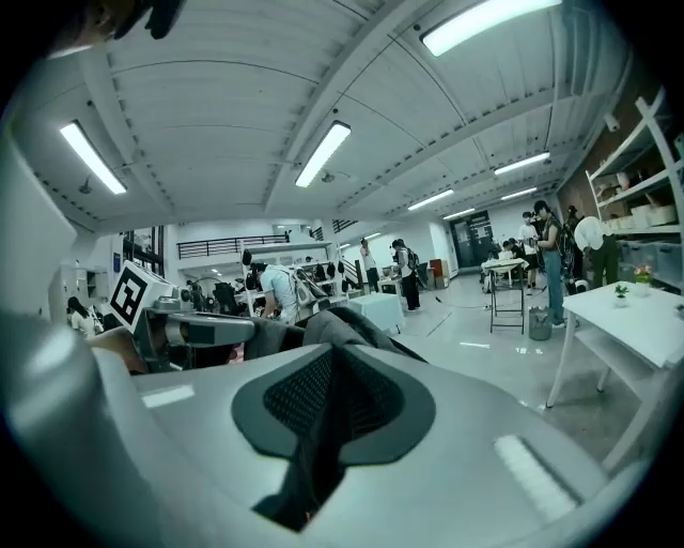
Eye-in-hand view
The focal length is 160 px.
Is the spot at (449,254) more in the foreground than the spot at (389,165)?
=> No
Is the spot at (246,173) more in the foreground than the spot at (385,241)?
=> Yes
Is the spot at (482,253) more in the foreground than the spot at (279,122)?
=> No
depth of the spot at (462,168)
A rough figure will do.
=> ~9 ft
